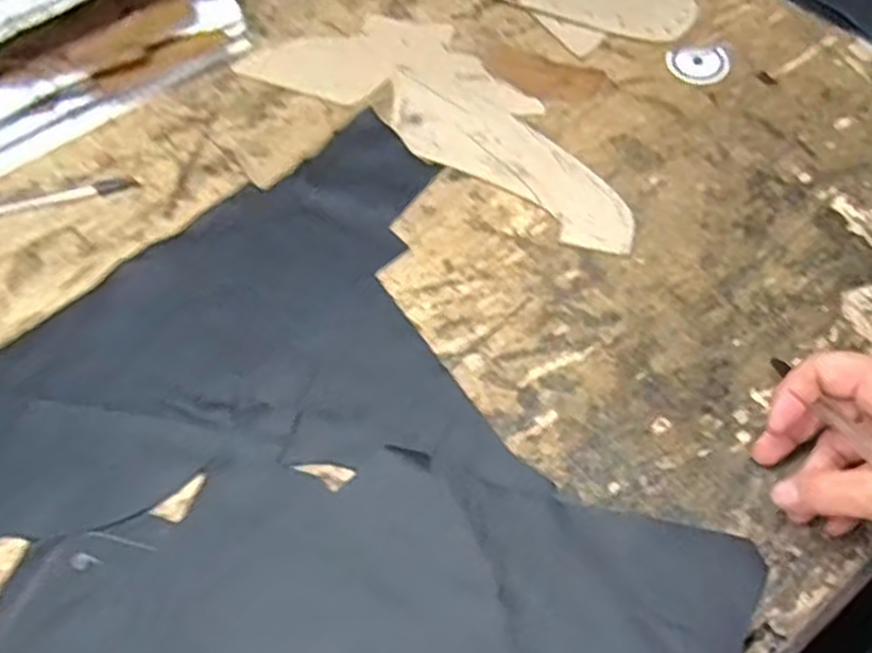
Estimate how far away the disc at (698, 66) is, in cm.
53.5
